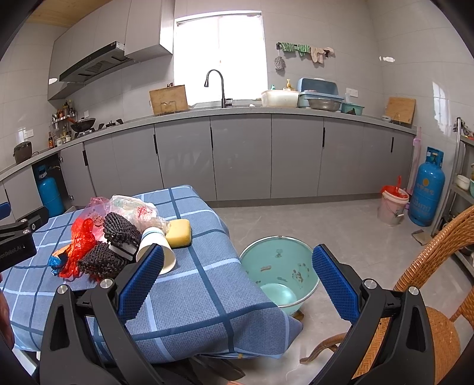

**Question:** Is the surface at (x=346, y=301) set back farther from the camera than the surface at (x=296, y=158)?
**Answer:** No

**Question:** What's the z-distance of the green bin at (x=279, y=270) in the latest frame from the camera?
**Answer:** 0.55 m

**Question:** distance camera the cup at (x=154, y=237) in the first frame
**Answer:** 0.30 m

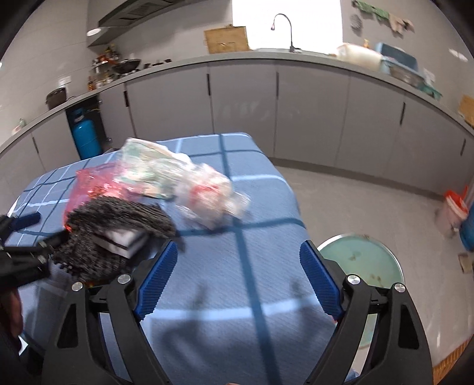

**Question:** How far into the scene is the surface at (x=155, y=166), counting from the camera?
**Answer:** 0.27 m

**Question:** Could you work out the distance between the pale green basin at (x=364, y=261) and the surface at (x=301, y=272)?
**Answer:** 0.26 m

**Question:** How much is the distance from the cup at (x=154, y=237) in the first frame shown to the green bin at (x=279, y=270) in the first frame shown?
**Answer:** 0.42 m

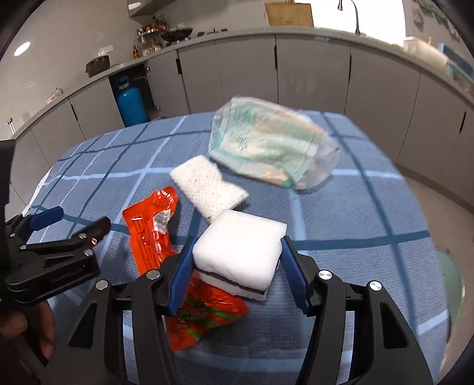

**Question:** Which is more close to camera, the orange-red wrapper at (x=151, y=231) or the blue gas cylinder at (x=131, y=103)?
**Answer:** The orange-red wrapper

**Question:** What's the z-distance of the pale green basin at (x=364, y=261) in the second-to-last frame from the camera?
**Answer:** 0.31 m

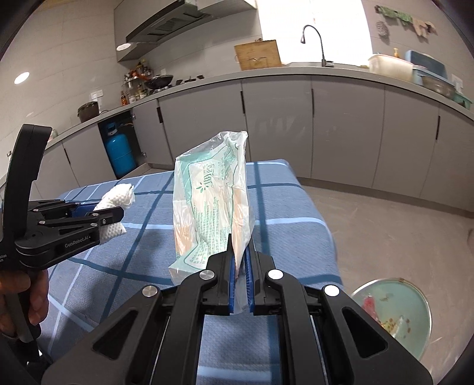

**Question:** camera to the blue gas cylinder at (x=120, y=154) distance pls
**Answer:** 1.60 m

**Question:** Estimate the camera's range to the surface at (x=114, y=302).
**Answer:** 0.17 m

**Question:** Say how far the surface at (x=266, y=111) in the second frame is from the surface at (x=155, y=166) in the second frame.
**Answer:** 0.93 m

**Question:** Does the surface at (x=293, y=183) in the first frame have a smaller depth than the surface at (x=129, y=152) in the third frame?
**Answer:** No

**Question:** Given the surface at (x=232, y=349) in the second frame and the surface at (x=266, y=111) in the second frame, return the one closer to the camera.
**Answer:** The surface at (x=232, y=349) in the second frame

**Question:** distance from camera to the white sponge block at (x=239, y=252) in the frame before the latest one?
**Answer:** 0.10 m

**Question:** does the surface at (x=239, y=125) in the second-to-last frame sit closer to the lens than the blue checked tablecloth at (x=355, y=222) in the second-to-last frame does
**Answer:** No

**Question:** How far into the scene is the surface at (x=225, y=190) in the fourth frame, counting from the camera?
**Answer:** 0.16 m

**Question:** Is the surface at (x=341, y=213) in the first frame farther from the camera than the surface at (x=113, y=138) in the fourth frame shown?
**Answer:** No

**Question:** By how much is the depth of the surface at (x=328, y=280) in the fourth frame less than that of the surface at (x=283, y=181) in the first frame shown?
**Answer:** 1.20 m

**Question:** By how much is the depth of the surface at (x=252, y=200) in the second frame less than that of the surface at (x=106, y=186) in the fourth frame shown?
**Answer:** 0.22 m

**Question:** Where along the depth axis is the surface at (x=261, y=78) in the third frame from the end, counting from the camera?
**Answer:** 0.89 m

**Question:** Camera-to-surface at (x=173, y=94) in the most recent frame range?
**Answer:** 1.22 m

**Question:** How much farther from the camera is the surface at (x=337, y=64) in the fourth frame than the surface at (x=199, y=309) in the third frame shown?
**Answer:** 0.90 m

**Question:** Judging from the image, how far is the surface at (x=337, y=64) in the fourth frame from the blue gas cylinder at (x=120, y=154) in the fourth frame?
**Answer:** 2.19 m

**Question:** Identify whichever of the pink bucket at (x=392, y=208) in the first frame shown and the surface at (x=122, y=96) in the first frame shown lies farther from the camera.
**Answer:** The surface at (x=122, y=96) in the first frame shown

